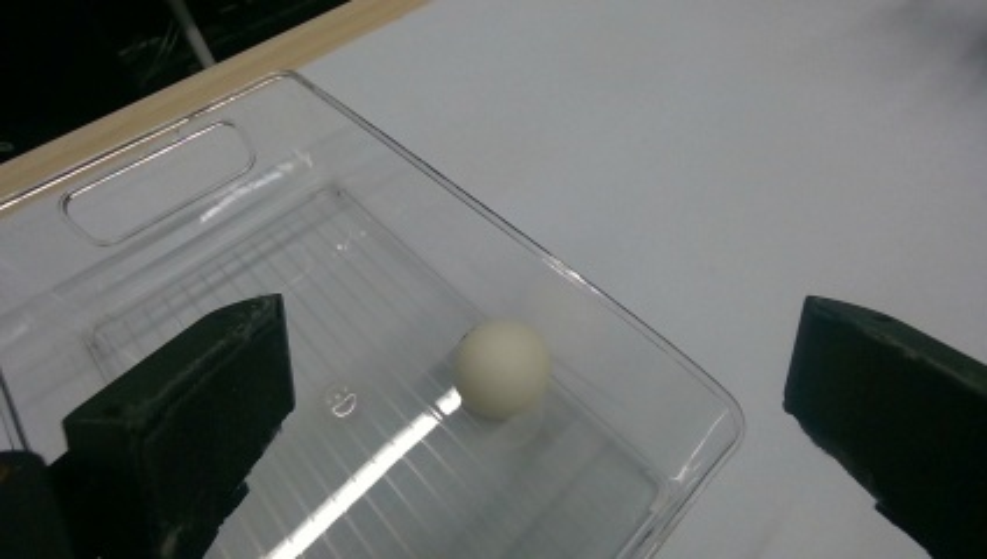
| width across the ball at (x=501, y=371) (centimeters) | 4.1 |
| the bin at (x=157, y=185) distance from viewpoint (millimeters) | 321 |
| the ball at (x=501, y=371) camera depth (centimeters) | 20.6 |
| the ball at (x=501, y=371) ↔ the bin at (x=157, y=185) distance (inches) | 10.5 |
